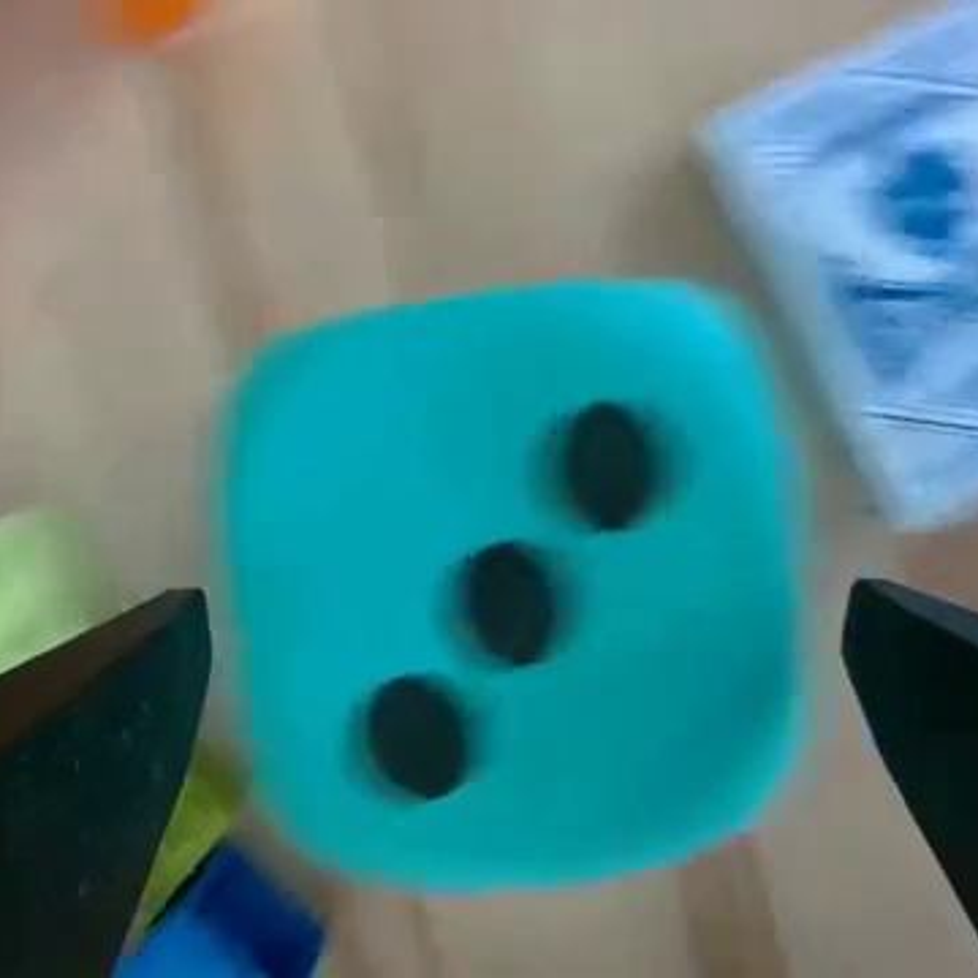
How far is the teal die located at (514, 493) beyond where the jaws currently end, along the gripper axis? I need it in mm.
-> 12 mm
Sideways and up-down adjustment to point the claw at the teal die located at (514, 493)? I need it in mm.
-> left 4 mm, up 14 mm
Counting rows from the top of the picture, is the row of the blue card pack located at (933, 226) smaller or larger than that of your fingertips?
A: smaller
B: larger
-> A: smaller
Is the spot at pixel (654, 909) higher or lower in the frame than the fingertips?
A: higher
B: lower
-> B: lower
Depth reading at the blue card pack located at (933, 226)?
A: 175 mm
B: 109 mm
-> A: 175 mm
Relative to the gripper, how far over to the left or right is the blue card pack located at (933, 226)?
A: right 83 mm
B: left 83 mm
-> A: right 83 mm
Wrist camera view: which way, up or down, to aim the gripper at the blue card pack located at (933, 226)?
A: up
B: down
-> A: up
